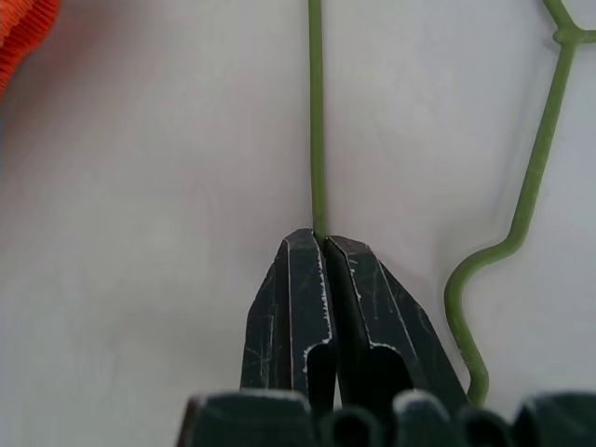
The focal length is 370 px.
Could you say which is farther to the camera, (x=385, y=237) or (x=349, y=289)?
(x=385, y=237)

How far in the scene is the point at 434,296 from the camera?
0.098 metres

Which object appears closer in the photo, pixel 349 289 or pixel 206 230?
pixel 349 289

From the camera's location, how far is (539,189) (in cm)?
10.5

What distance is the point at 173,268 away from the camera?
0.111m

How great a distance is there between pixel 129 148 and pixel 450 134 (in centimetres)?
10.1

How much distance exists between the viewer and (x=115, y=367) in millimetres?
107

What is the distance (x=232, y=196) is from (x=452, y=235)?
6.5cm

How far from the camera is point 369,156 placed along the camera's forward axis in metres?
0.110

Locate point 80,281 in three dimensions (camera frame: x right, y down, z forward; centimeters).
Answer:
(-6.6, 1.8, 11.4)

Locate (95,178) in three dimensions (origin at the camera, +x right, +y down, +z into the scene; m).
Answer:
(-0.064, -0.014, 0.119)

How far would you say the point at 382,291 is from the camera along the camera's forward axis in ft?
0.222

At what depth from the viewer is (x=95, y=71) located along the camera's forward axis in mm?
124

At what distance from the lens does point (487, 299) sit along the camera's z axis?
0.099 metres

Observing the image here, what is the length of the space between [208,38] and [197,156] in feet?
0.137
